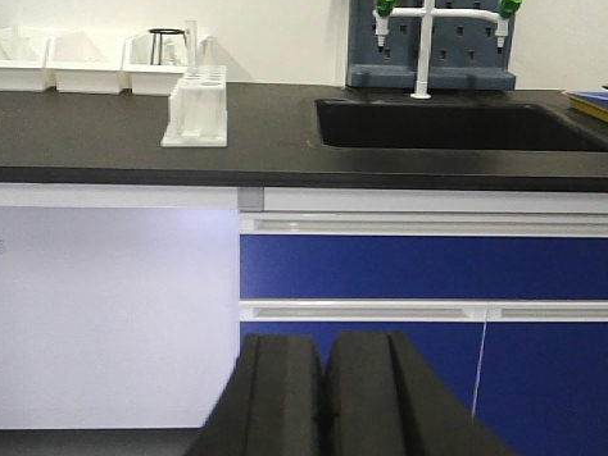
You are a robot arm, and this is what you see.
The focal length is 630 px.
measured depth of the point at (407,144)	1.4 m
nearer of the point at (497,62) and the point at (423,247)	the point at (423,247)
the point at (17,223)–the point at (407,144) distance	0.8 m
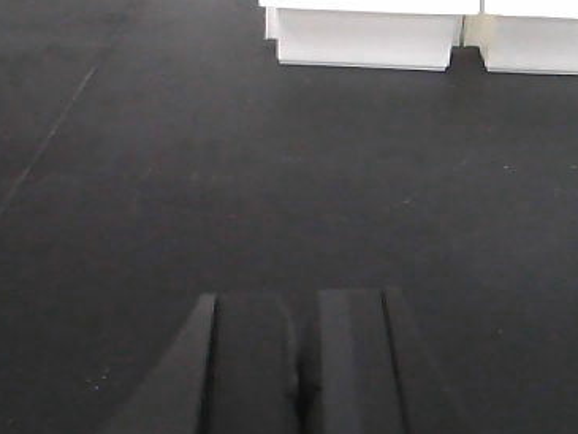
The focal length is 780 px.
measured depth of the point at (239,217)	0.4 m
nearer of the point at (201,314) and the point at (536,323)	the point at (201,314)
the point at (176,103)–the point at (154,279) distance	0.2 m
